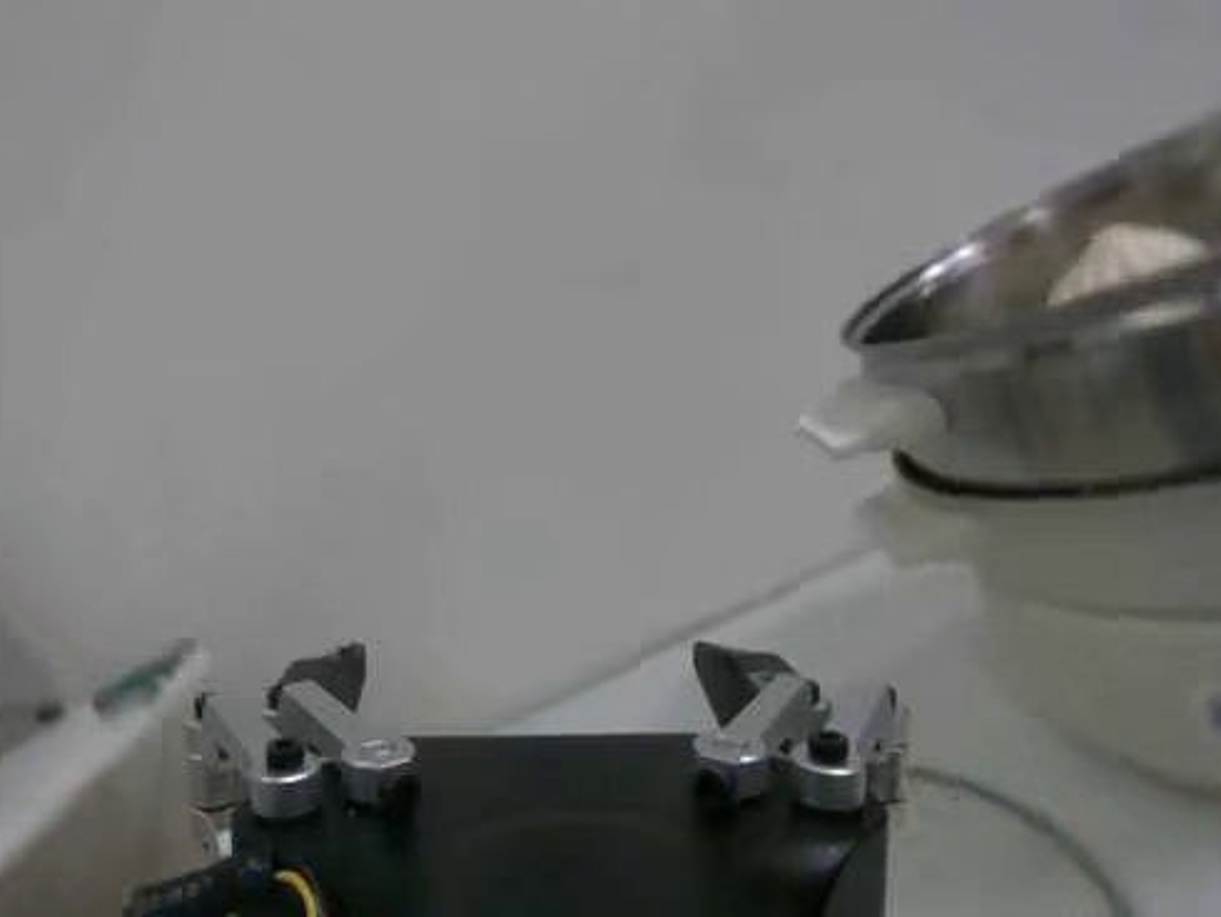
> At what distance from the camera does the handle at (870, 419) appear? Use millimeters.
about 357 millimeters
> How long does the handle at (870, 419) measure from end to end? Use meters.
about 0.066 meters
